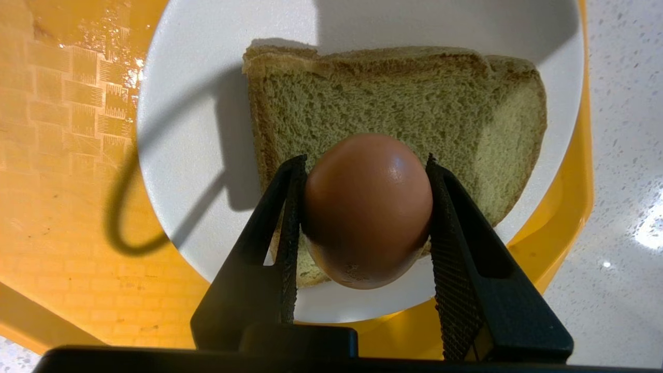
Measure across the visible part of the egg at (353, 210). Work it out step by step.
Real size ~ 3.7 cm
Opposite edges: (304, 207), (430, 215)
Apparent size = sqrt((430 - 304)**2 + (215 - 207)**2) = 126 px
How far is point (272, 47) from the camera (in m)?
0.122
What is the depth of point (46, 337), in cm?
15.8
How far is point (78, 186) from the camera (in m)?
0.139
